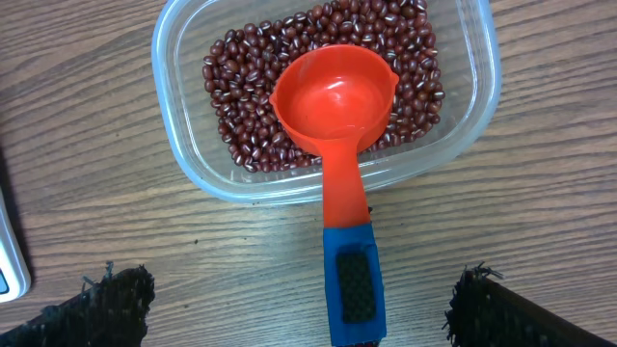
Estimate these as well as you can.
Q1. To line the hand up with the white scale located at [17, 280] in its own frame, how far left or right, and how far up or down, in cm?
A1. Left: 22.2 centimetres, down: 10.4 centimetres.

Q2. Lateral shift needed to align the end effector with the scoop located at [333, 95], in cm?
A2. Right: 1.5 centimetres.

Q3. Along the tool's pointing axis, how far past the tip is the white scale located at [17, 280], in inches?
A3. Approx. 4.3 inches.

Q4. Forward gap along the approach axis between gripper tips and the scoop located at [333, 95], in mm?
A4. Approx. 115 millimetres.

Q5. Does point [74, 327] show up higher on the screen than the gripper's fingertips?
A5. No.

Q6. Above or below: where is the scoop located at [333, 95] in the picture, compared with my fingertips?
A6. Above.

